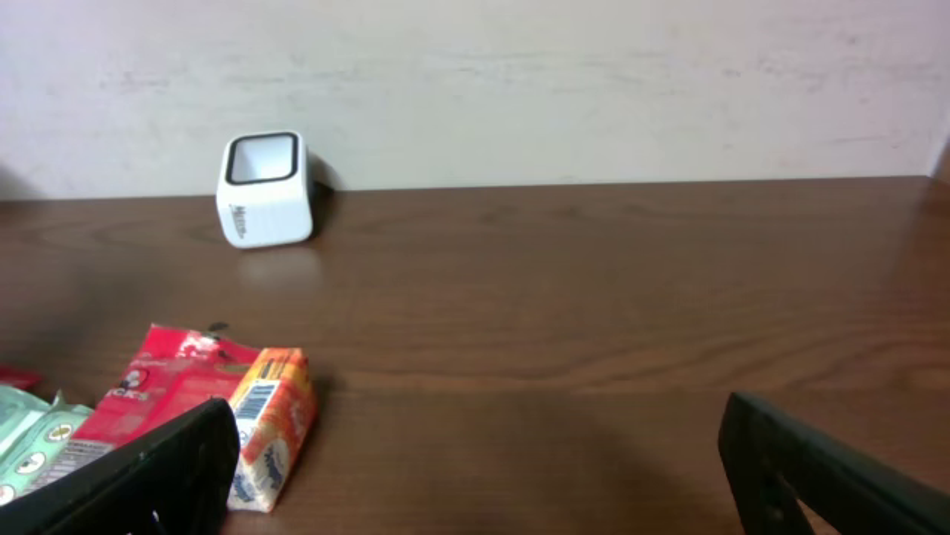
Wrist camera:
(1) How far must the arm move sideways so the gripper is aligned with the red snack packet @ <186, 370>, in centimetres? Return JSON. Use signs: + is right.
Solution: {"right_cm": -17.8}
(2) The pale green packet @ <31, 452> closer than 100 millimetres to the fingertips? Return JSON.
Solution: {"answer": false}
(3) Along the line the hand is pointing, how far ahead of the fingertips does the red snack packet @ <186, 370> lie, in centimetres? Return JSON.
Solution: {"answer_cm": 17.0}
